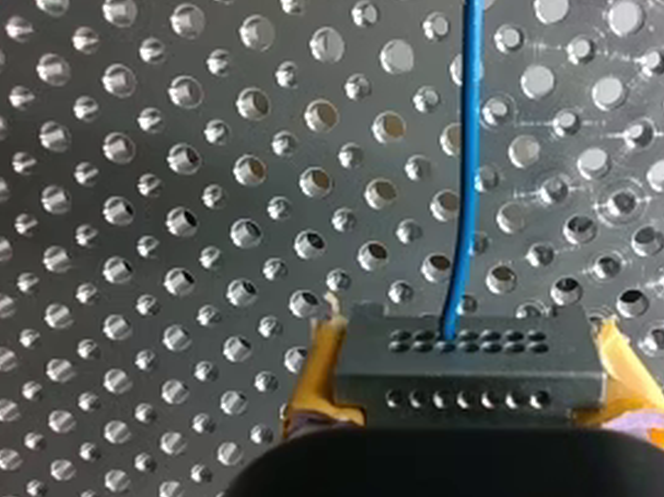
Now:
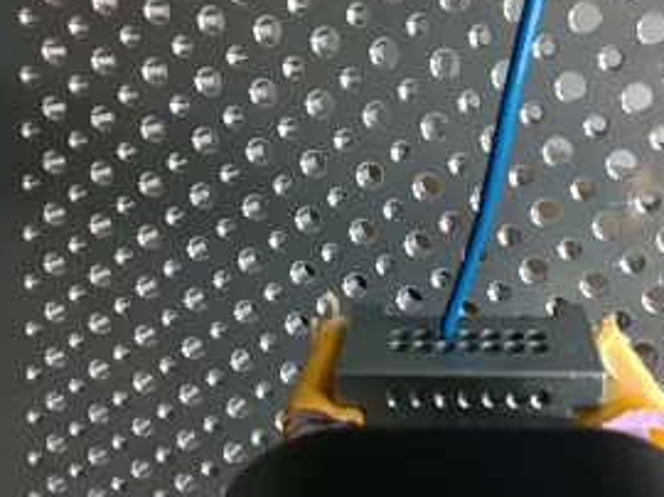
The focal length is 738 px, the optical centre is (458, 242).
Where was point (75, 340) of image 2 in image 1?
out of view
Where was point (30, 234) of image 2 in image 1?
out of view
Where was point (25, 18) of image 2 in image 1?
out of view
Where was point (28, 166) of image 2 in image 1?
out of view
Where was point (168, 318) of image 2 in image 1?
out of view
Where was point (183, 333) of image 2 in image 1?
out of view
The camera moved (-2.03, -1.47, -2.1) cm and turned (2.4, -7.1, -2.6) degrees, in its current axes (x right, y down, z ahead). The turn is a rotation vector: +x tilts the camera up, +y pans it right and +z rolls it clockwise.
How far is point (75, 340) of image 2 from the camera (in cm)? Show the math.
Same point in image 1: out of view, so can't triangulate
Estimated depth ≈ 29.5 cm
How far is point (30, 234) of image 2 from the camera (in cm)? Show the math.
Same point in image 1: out of view, so can't triangulate
Estimated depth ≈ 28.6 cm
